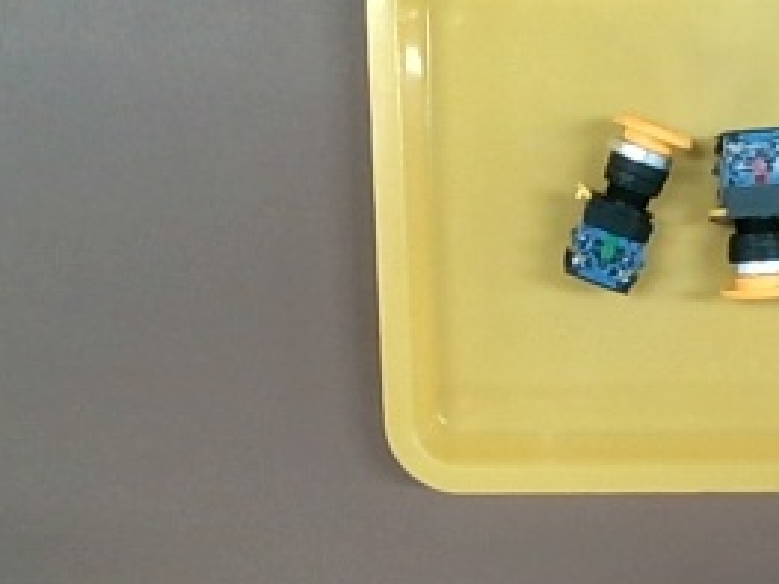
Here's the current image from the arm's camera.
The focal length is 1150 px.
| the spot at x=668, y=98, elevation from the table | 0.000 m |
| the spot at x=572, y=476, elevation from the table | 0.021 m |
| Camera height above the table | 0.569 m |
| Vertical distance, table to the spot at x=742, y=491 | 0.019 m |
